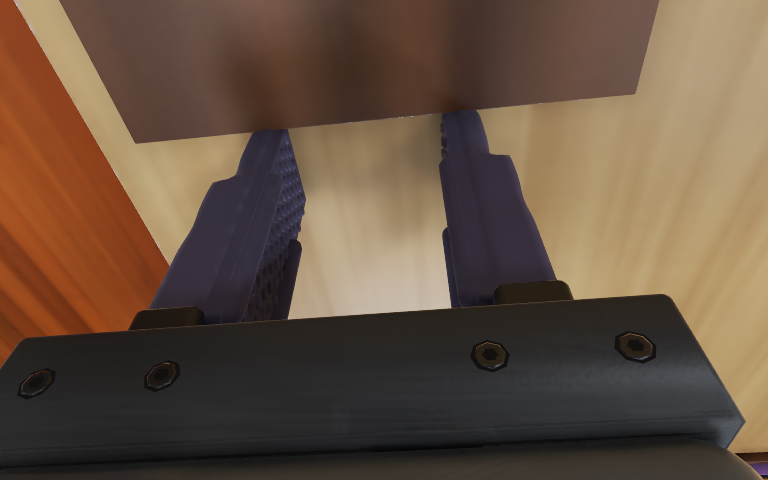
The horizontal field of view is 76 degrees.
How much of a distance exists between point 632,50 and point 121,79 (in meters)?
0.13

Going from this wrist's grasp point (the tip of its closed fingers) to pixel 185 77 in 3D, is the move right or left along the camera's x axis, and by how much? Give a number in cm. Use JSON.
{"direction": "left", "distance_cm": 4.8}

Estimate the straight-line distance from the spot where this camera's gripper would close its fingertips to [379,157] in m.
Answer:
0.004

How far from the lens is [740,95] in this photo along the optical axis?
13.9 cm

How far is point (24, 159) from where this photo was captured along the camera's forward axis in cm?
117.7

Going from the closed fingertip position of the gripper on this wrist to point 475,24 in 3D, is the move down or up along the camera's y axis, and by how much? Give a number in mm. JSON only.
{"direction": "up", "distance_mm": 27}

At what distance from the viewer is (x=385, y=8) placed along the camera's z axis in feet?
0.39

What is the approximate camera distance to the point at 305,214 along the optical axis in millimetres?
169

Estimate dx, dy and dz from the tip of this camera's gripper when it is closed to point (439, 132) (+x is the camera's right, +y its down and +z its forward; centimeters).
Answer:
(2.1, -0.7, -0.4)

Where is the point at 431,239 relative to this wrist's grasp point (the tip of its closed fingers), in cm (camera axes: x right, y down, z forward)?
(2.2, 2.6, 2.6)

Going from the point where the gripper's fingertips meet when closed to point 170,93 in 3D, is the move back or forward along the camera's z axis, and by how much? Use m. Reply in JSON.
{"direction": "back", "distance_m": 0.018}

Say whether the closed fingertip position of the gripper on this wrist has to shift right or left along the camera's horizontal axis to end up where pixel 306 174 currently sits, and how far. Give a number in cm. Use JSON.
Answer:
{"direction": "left", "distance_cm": 2.0}

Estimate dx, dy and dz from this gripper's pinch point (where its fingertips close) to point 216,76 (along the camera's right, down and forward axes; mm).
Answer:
(-40, -18, -21)

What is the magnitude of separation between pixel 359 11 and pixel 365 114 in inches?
1.09

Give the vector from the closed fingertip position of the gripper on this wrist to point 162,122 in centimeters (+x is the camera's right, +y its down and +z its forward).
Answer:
(-5.9, -0.8, -1.2)

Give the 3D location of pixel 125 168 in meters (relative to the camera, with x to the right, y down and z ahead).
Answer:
(-0.083, -0.023, 0.156)

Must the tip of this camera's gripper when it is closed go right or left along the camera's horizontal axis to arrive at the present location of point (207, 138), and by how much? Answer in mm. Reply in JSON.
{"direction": "left", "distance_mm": 49}

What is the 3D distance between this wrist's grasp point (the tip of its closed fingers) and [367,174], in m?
0.008

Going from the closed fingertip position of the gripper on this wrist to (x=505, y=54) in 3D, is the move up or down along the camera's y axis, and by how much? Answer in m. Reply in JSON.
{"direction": "up", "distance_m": 0.022}
